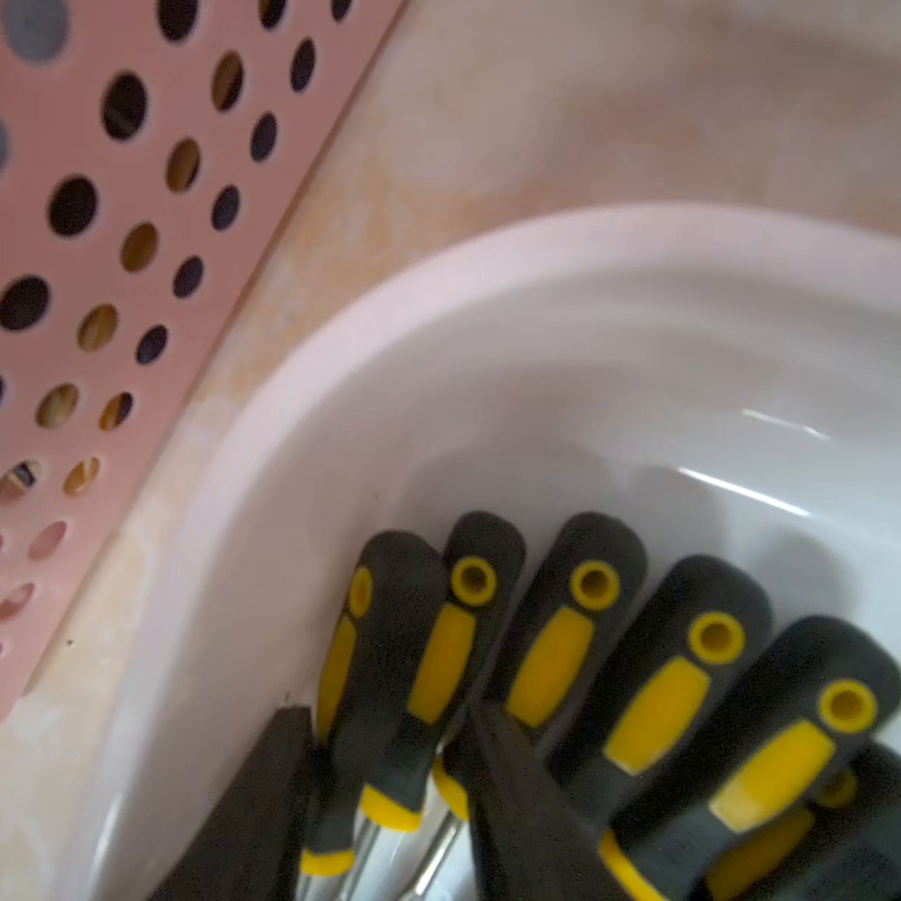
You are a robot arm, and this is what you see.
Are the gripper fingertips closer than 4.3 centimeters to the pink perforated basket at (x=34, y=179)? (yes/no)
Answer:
no
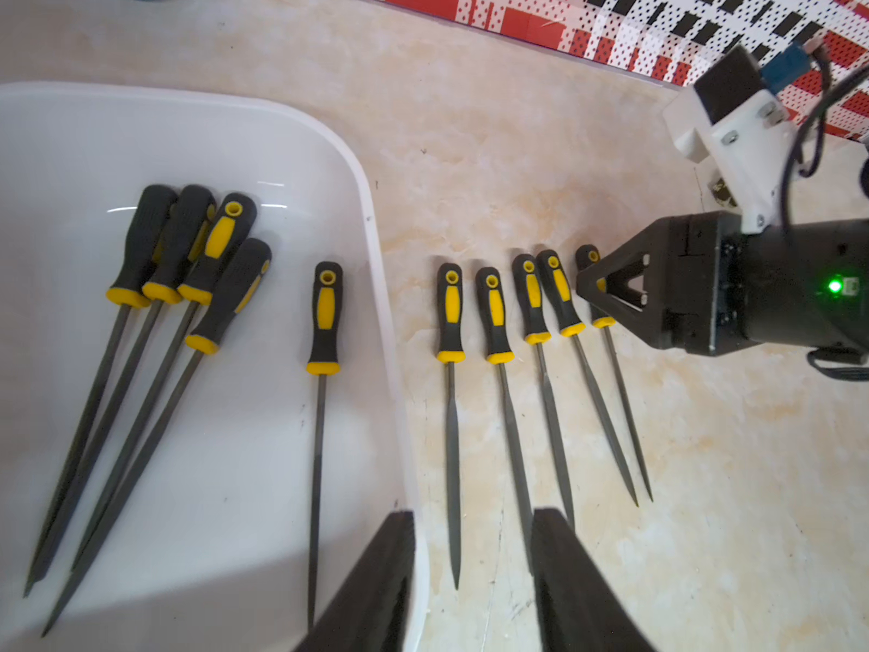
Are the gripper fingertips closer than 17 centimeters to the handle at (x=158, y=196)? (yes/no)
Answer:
no
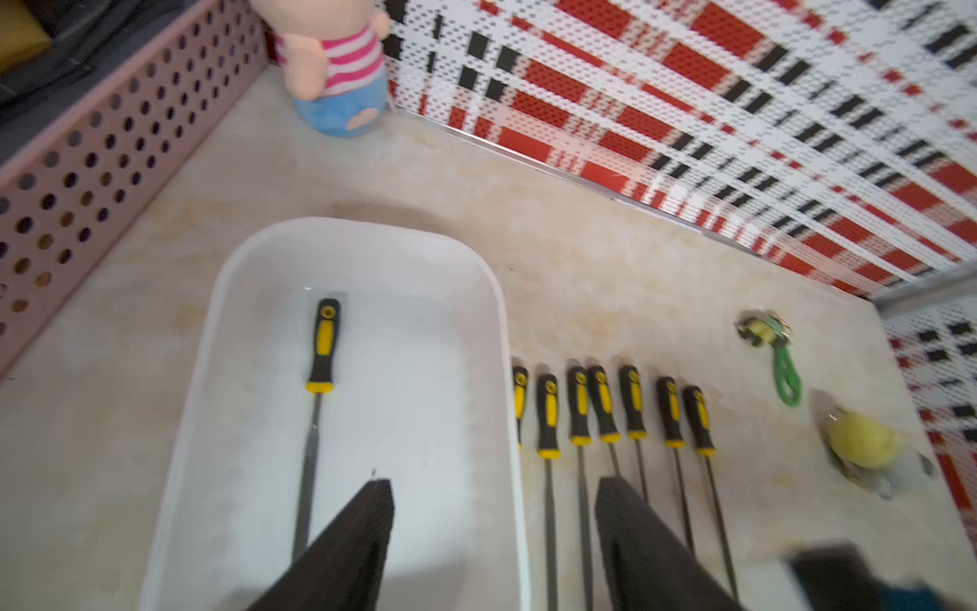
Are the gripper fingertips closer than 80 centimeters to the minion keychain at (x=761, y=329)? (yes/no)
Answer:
yes
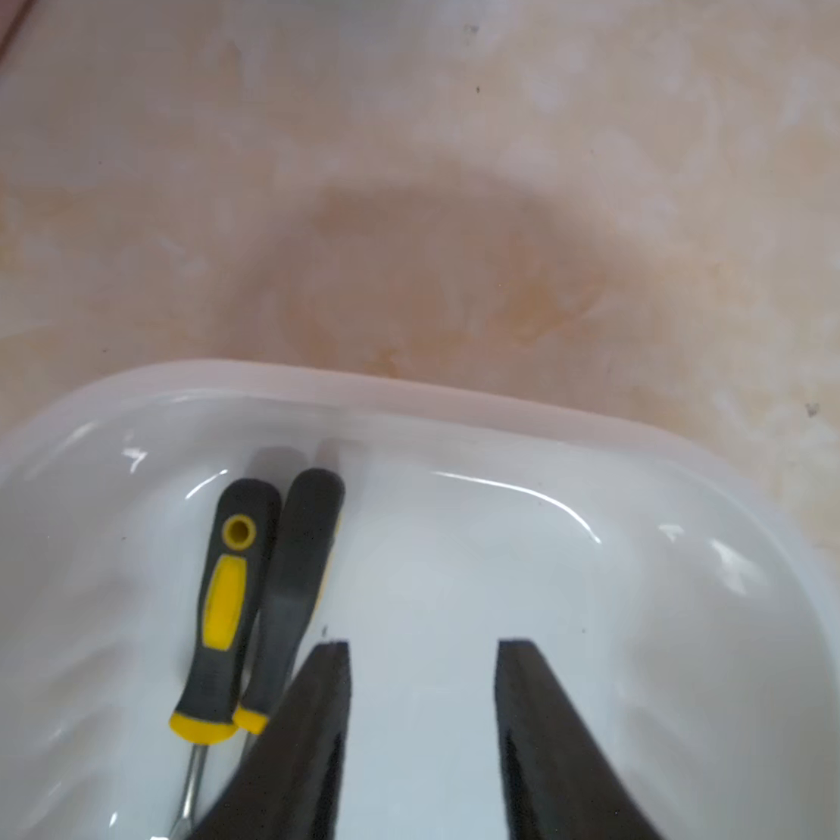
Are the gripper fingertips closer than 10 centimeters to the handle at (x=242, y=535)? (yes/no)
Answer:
yes
